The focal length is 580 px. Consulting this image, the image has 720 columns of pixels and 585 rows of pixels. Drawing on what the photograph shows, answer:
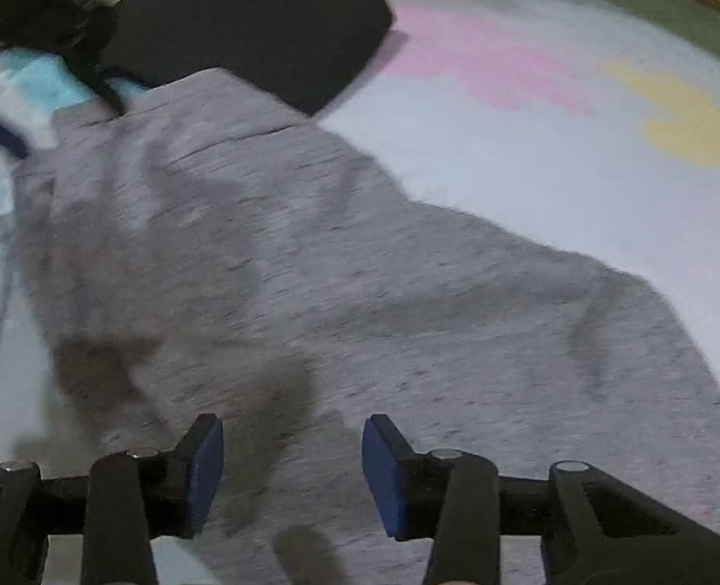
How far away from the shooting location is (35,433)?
0.219 m

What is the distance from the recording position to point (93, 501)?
77 millimetres

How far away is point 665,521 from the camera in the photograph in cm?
7.7

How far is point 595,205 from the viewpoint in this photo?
399 millimetres

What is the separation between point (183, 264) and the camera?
271 mm

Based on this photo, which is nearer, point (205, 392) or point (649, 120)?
point (205, 392)

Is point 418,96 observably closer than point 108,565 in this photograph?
No

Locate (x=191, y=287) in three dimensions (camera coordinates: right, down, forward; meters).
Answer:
(-0.078, -0.003, 0.263)

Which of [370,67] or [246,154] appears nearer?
[246,154]

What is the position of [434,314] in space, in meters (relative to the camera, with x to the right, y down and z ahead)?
(0.034, 0.010, 0.265)

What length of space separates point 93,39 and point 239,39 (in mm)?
266

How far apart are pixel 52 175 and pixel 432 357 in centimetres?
24.2

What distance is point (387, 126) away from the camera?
0.440 metres

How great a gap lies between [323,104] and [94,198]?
0.219 metres

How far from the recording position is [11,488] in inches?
3.01

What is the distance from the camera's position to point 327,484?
0.678 ft

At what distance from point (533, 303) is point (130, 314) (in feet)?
0.625

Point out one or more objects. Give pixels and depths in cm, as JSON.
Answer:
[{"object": "folded black garment", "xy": [255, 22], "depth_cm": 51.0}, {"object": "bed sheet", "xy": [636, 100], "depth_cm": 57.3}]
